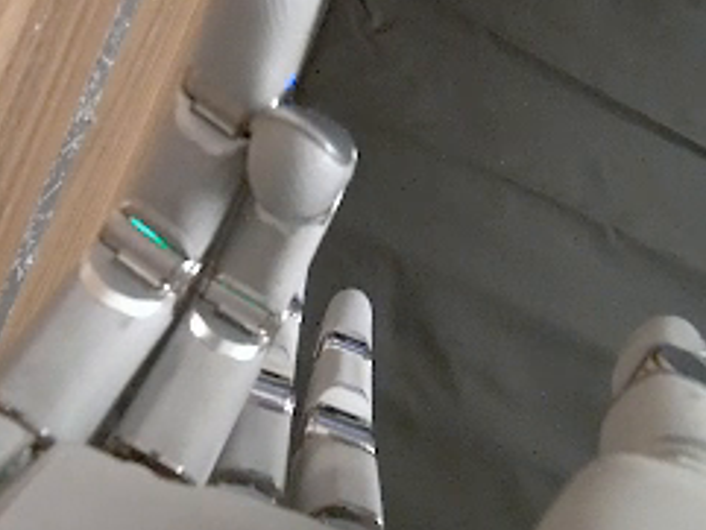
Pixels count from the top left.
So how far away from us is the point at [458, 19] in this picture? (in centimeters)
55.0
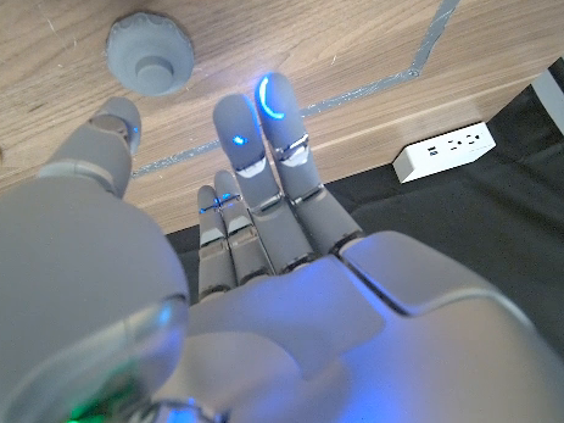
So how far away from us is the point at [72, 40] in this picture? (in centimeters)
16.8
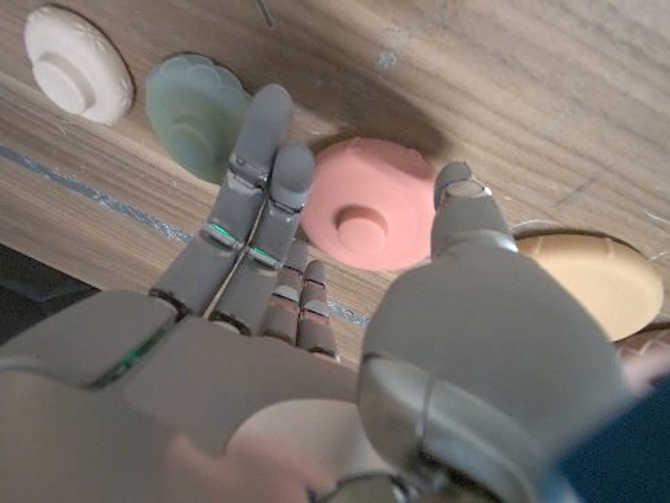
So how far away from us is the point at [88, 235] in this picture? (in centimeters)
31.3
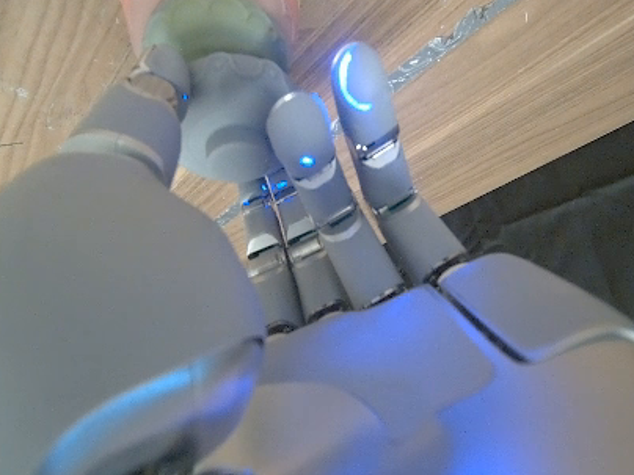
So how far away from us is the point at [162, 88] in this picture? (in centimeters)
10.0
